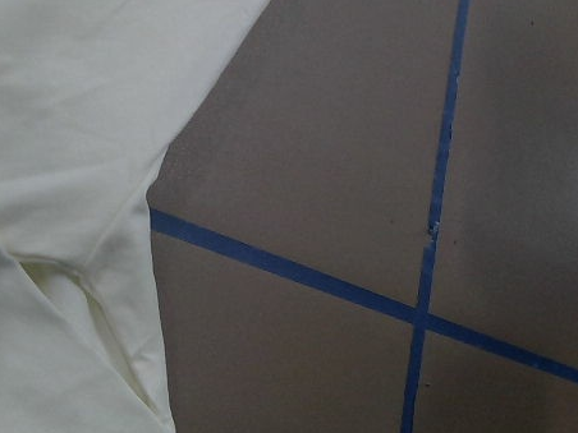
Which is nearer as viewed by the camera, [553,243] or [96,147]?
[96,147]

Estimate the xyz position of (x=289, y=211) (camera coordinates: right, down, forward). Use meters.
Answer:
(0.000, -0.003, 0.325)

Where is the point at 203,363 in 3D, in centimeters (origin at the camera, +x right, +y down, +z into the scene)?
(-4.0, 7.0, 27.8)

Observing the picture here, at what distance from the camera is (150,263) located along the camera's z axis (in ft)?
0.866

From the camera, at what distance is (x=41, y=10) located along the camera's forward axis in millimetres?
266

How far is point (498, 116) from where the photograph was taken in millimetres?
447

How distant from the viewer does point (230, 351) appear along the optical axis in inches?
11.29

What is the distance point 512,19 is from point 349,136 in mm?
207

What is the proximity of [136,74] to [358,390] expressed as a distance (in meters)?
0.203

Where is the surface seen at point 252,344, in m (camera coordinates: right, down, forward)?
(-0.018, 0.064, 0.295)

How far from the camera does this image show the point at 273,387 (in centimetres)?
29.6

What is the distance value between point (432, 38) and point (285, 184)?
172 mm

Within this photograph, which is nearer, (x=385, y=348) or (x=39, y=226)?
(x=39, y=226)

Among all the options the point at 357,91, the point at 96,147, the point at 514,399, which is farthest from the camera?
the point at 514,399

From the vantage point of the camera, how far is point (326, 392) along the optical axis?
315 mm

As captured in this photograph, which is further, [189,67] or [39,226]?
[189,67]

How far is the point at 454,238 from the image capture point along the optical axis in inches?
15.58

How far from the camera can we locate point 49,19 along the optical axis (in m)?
0.268

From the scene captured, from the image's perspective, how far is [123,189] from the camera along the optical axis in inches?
10.36

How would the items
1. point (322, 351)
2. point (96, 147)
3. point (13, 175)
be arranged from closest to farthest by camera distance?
point (13, 175) < point (96, 147) < point (322, 351)

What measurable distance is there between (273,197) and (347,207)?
0.051 m

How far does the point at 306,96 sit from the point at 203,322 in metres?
0.145
